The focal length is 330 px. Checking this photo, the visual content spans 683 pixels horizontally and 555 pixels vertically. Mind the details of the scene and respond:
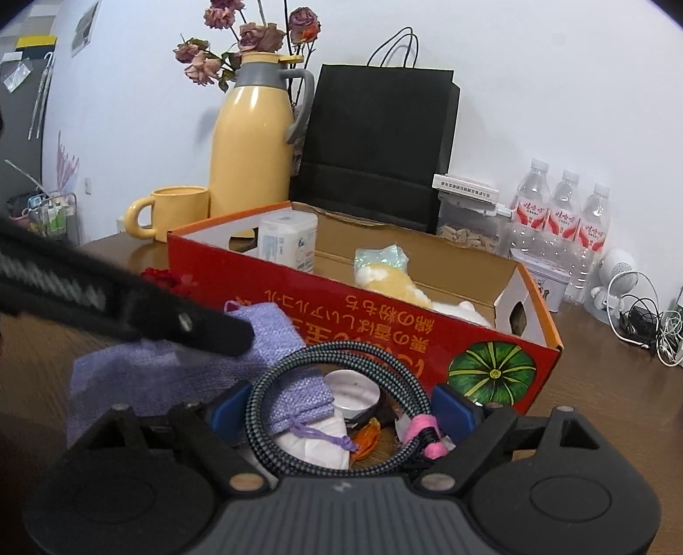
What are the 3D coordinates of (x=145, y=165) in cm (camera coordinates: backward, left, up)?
(-95.9, 69.0, 41.6)

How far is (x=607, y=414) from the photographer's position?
8.36 inches

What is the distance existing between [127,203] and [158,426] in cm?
131.3

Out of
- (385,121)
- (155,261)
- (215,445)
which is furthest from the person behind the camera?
(385,121)

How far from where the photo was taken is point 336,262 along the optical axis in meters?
0.458

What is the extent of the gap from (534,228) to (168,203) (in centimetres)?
59.5

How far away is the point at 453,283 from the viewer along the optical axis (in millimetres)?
408

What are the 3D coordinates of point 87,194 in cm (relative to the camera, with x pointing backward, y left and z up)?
(-122.8, 126.6, 45.2)

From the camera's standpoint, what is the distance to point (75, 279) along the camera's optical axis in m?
0.070

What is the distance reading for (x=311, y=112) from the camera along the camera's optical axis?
55.6cm

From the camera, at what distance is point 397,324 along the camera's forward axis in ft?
0.674

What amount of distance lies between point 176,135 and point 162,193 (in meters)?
0.539

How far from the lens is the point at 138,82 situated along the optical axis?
2.903 ft

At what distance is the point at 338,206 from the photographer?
575mm

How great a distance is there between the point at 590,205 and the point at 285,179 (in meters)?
0.541

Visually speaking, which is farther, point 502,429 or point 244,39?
point 244,39

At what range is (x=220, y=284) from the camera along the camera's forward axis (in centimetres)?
25.9

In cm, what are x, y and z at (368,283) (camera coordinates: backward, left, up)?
(-27.2, -2.3, -0.5)

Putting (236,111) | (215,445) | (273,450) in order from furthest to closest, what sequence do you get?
(236,111), (273,450), (215,445)

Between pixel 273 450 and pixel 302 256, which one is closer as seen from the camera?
pixel 273 450

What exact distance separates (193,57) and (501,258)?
0.744 metres

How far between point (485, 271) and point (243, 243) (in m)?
0.300
